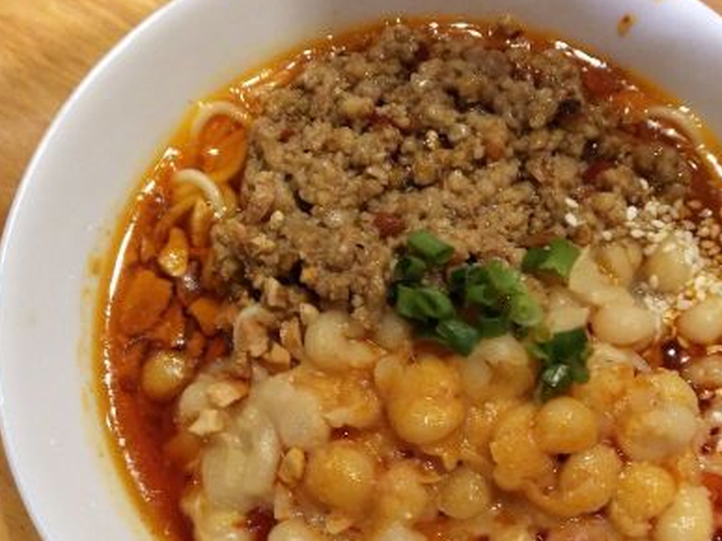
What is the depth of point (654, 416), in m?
0.22
